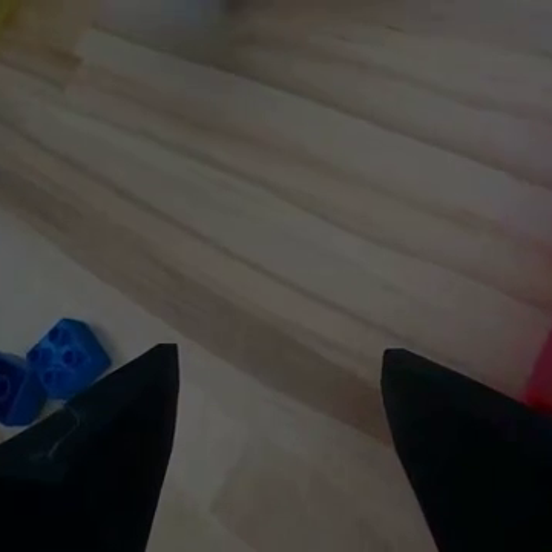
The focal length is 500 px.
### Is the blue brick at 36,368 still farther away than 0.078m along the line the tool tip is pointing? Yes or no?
Yes.

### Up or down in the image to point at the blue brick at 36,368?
Down.

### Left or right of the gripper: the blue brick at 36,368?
Left.

